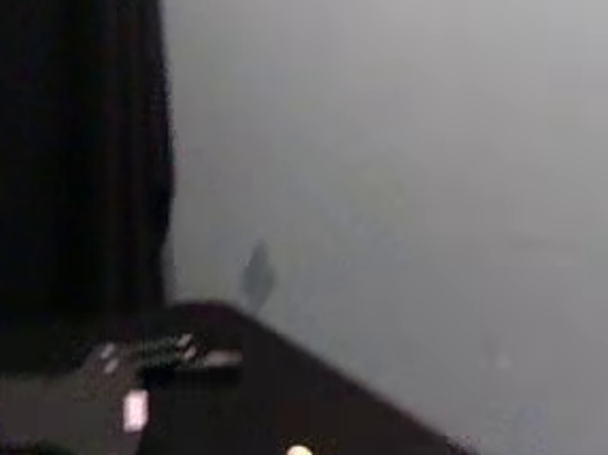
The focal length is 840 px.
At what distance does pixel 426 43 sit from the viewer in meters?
0.609

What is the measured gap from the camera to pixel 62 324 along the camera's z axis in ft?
2.806

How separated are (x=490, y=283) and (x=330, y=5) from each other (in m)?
0.271

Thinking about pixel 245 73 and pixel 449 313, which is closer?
pixel 449 313

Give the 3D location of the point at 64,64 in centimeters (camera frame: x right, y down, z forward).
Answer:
(-28.0, -19.0, 96.9)

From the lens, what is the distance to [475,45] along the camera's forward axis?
57.0cm

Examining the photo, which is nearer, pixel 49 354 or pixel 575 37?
pixel 575 37

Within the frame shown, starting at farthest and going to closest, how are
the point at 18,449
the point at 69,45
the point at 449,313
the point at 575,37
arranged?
the point at 69,45
the point at 449,313
the point at 575,37
the point at 18,449

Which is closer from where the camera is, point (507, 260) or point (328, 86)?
point (507, 260)

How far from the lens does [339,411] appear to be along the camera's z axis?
0.676 meters

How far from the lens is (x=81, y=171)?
1.003 m

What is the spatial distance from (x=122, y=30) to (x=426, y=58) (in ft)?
1.520

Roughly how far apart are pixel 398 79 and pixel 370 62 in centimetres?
3.5

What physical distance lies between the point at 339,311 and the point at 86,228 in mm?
408

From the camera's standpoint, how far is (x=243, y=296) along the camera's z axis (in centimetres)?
89.4

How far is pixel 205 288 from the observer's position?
969mm

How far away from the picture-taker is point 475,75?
1.881 feet

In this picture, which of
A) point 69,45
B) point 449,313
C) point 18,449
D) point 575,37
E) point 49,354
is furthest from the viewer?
point 69,45

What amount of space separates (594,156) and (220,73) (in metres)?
0.464

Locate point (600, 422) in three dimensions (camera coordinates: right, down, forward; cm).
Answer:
(18.3, 12.1, 52.4)

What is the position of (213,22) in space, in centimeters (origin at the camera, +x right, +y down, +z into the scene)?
(-9.4, -21.3, 86.7)

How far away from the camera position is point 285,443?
0.626 m

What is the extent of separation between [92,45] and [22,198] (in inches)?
7.80
